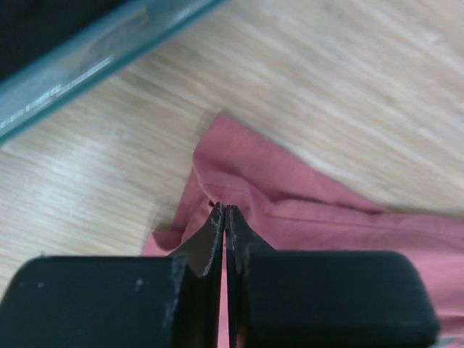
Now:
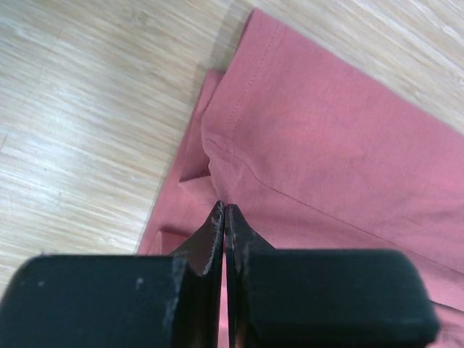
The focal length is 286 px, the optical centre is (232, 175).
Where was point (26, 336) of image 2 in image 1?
on the gripper
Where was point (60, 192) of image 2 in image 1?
hidden
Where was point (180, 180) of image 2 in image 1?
hidden
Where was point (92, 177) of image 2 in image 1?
hidden
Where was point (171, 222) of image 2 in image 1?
hidden
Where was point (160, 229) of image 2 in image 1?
hidden
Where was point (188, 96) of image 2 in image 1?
[163, 199]
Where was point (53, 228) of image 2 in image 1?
hidden
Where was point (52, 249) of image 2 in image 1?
hidden
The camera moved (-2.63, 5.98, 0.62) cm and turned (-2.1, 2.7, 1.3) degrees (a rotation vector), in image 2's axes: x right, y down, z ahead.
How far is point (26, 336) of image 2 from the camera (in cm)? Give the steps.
Same point in image 1: it moves with the camera, so can't triangulate
Estimated depth ≈ 2.9 cm
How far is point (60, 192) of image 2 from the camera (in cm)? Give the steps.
Same point in image 1: hidden, so can't triangulate
Estimated depth ≈ 18.4 cm
